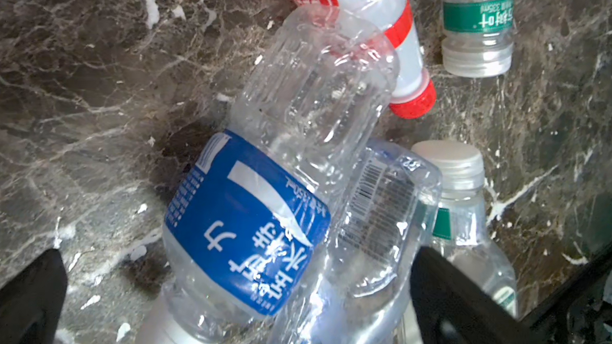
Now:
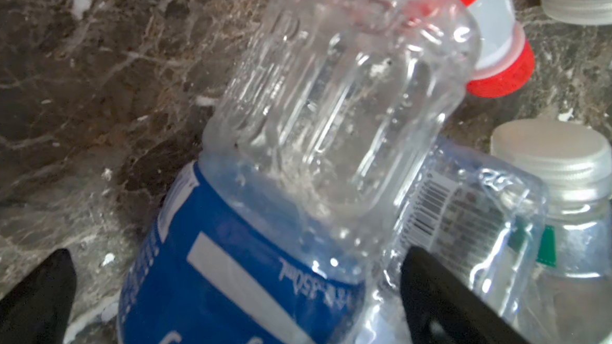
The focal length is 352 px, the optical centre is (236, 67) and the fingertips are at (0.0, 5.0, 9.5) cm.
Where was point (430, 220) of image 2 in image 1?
[369, 188]
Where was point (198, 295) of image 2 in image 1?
[235, 197]
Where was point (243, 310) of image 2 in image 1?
[264, 204]
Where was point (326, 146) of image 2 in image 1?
[315, 116]
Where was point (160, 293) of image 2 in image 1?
[206, 200]
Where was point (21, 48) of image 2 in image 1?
[110, 43]
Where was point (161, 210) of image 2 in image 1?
[198, 160]
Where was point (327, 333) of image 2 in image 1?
[311, 228]
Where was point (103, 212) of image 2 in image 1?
[144, 170]
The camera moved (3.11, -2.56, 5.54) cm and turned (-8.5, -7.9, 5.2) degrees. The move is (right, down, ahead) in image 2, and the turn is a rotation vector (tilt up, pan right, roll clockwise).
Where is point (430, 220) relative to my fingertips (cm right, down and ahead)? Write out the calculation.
In image 1: (369, 188)
Lens distortion: small
Corrected for the turn = (369, 188) rotated by (8.5, 7.9, -5.2) degrees = (430, 123)
Parallax in y = 123 - 220 = -97 px
Pixels from centre = 123 - 67 = 56 px
Depth = (focal length * move down - pixels from centre * move ahead) / parallax = (352 * (-2.56) - 56 * 5.54) / (-97) = (-901.12 - 310.24) / (-97) = -1211.36 / (-97) = 12.5 cm
Right of the camera ~ 6.9 cm
Down from the camera ~ 5.1 cm
Offset = (right, down, depth) - fingertips = (6.9, 5.1, 12.5) - (0.0, 5.0, 9.5) = (6.9, 0.1, 3.0) cm
Between the fingers? no
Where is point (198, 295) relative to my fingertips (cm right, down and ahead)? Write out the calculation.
In image 1: (235, 197)
Lens distortion: small
Corrected for the turn = (235, 197) rotated by (8.5, 7.9, -5.2) degrees = (292, 139)
Parallax in y = 139 - 295 = -156 px
Pixels from centre = 139 - 67 = 72 px
Depth = (focal length * move down - pixels from centre * move ahead) / parallax = (352 * (-2.56) - 72 * 5.54) / (-156) = (-901.12 - 398.88) / (-156) = -1300 / (-156) = 8.3 cm
Right of the camera ~ -0.9 cm
Down from the camera ~ 5.1 cm
Offset = (right, down, depth) - fingertips = (-0.9, 5.1, 8.3) - (0.0, 5.0, 9.5) = (-0.9, 0.1, -1.2) cm
Between the fingers? yes
